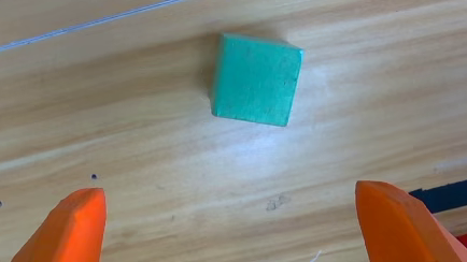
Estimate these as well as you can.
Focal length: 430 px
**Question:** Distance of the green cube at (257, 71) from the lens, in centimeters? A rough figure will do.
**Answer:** Its depth is about 21 centimeters.

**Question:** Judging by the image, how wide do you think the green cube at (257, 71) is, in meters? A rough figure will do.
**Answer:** Looks like 0.04 meters.

